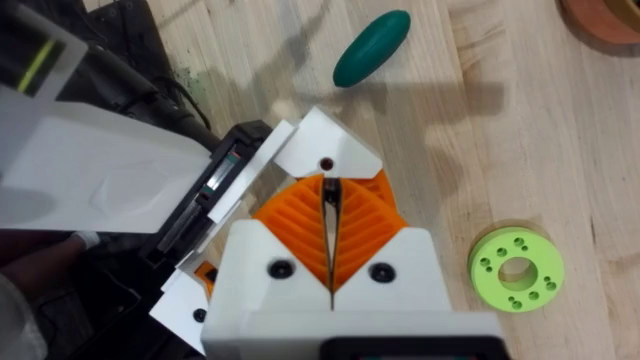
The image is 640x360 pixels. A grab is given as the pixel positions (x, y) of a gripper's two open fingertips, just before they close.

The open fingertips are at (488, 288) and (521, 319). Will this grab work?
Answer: No

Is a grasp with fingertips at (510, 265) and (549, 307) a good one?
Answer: Yes

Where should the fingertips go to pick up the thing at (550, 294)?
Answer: [[505, 264], [578, 265]]

